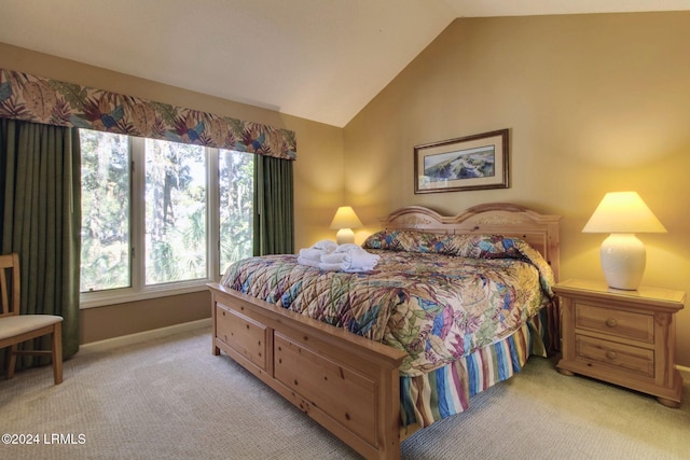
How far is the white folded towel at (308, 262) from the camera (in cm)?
231.7
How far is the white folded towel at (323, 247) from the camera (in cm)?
239.8
